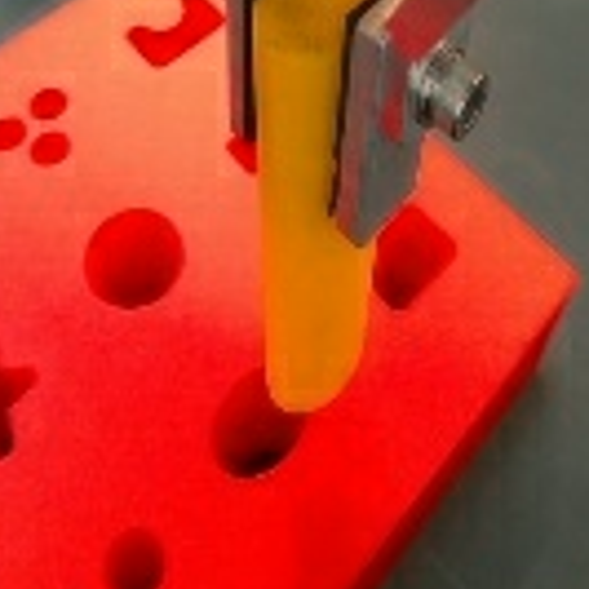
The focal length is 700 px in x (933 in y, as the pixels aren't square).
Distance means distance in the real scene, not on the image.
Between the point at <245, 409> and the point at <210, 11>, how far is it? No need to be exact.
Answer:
155 millimetres
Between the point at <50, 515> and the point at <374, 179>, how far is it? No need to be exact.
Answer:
137 millimetres
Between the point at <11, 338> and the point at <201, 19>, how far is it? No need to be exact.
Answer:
149 millimetres
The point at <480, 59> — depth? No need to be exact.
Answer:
395 millimetres
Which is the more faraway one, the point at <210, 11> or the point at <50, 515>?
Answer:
the point at <210, 11>
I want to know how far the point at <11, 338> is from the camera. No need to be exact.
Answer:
236 millimetres
